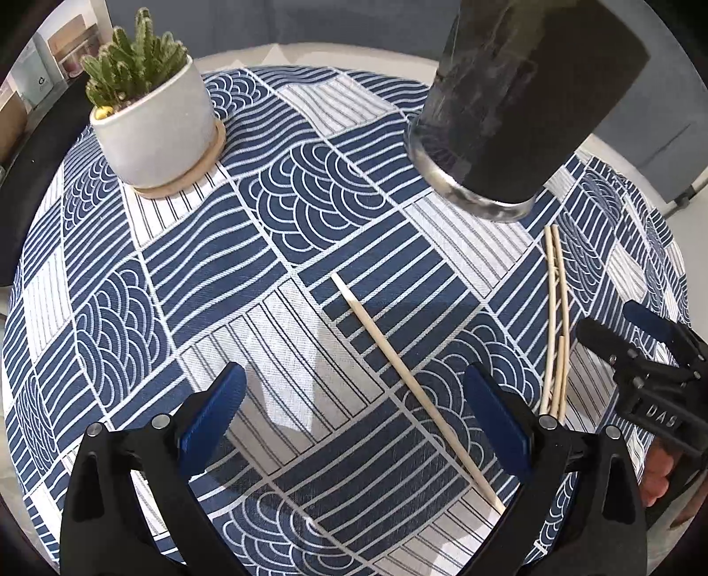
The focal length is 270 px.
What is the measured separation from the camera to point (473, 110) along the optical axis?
0.114 meters

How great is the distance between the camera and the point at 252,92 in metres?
0.181

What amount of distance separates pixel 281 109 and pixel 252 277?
0.141 meters

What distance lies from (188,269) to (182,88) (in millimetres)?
103

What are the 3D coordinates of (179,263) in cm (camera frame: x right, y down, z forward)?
(-9.8, -1.4, 13.1)

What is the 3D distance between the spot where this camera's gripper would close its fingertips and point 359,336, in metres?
0.012

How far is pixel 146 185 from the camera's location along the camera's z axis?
0.418 ft

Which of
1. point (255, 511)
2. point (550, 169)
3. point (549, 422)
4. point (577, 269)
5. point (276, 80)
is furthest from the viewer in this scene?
point (276, 80)

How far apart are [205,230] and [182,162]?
0.049 metres

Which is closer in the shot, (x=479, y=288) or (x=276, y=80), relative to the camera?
(x=479, y=288)

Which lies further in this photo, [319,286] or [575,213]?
[575,213]

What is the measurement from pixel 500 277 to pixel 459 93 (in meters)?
0.113

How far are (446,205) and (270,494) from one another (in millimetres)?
195

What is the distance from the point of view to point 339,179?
160mm

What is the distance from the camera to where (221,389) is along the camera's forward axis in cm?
8.8

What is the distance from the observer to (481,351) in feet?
0.446

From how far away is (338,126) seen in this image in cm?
17.7

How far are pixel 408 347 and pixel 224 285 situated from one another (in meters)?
0.100

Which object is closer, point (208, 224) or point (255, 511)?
point (255, 511)

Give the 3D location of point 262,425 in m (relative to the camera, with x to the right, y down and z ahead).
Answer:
(-0.043, 0.064, 0.112)

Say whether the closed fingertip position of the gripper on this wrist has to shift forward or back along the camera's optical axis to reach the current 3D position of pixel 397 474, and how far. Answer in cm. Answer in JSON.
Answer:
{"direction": "back", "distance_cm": 2.0}

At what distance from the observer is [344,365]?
0.413 feet

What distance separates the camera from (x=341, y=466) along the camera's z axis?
10.9 centimetres

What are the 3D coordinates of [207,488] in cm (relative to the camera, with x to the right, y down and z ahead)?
(-7.4, 10.1, 9.5)

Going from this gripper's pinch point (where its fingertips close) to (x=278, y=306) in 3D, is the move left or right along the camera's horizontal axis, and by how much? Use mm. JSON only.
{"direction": "left", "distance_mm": 36}

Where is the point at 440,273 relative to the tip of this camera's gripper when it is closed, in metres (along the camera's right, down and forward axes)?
(0.049, -0.043, 0.017)

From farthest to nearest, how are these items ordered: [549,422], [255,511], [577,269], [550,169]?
[577,269], [550,169], [255,511], [549,422]
